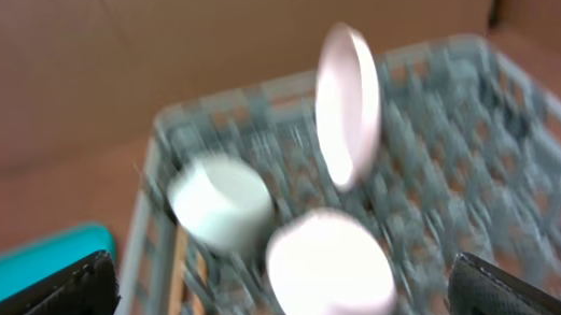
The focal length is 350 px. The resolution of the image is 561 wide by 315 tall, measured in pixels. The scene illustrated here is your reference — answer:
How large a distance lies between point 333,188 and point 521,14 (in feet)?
1.66

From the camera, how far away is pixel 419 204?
17.27 inches

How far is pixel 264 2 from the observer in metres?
0.57

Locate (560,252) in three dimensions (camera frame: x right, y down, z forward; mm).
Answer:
(291, 98, 363)

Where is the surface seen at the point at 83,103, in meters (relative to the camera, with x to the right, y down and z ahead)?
(-0.352, -0.096, 0.618)

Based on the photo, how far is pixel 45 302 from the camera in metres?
0.07

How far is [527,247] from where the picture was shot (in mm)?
362

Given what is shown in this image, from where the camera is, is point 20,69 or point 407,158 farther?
point 20,69

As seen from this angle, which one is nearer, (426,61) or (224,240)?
(224,240)

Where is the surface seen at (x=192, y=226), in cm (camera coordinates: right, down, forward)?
(-9.8, 7.6, 39.2)

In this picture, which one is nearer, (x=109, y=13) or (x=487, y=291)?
(x=487, y=291)

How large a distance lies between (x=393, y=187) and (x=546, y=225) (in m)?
0.17

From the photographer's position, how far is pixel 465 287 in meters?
0.09

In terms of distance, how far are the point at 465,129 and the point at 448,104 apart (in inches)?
2.17

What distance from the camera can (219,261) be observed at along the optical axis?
43.7 cm

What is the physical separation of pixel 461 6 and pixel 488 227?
0.46m

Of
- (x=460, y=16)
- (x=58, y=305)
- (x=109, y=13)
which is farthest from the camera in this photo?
(x=460, y=16)

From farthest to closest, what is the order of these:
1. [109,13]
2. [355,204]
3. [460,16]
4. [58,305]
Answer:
[460,16] > [109,13] > [355,204] > [58,305]

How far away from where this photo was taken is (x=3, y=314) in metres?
0.06

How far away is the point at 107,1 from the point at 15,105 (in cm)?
25.6

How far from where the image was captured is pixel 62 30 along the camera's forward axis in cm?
53.2

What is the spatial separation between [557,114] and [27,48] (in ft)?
2.42

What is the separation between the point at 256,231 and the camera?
16.36 inches
